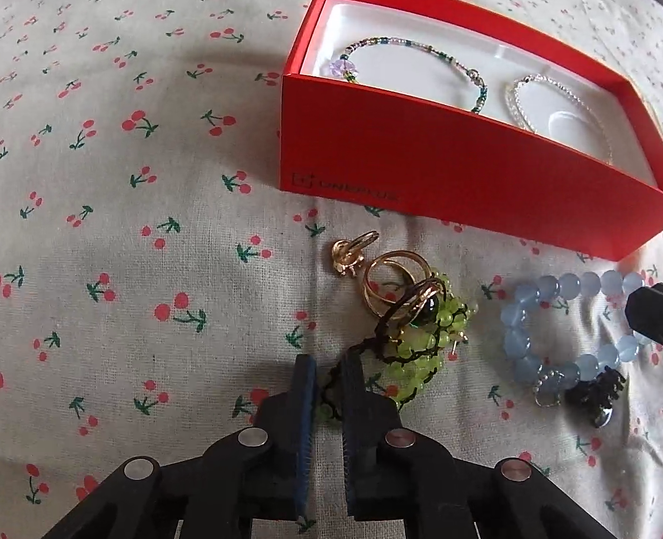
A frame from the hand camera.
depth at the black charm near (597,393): 11.6 centimetres.
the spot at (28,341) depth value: 10.5 centimetres.
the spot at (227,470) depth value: 6.7 centimetres.
